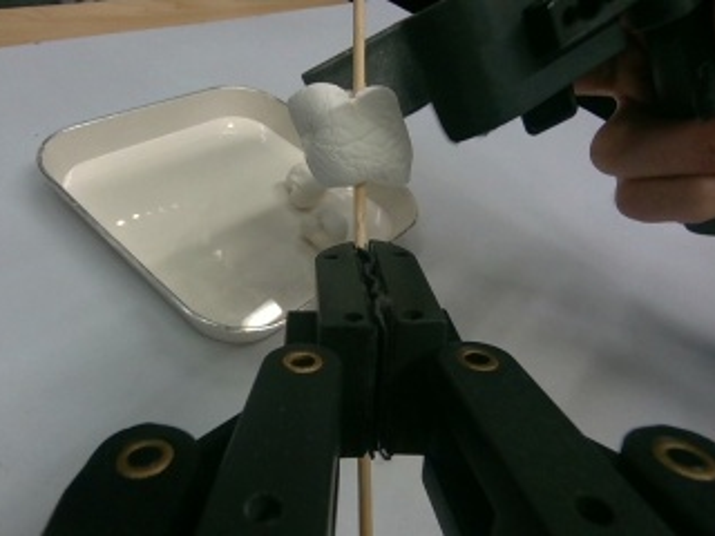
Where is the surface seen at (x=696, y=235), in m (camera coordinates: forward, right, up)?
(0.385, 0.252, 0.024)

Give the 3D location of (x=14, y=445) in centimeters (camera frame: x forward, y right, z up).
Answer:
(14.4, -10.9, -5.7)

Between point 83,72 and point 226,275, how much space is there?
19.0cm

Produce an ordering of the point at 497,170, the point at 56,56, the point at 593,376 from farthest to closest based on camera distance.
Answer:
the point at 497,170 > the point at 56,56 > the point at 593,376

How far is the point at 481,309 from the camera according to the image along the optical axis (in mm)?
257

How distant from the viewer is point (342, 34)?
45.9 cm

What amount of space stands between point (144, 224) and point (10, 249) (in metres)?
0.056

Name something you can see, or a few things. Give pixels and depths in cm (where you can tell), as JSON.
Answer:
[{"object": "tray", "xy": [175, 222], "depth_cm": 22.9}, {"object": "thin wooden skewer", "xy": [358, 43]}, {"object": "white marshmallow", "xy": [351, 135], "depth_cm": 13.8}]

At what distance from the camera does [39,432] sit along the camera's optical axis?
0.491 ft

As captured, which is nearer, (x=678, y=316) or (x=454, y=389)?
(x=454, y=389)

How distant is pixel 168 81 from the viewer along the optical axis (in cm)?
31.6

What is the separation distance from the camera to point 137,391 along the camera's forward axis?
0.169 m

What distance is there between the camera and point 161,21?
415 millimetres

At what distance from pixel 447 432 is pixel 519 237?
0.851 ft

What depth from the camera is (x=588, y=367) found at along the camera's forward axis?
0.252 meters

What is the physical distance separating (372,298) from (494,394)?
0.100ft

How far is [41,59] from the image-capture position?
0.291 meters

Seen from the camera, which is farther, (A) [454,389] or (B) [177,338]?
(B) [177,338]
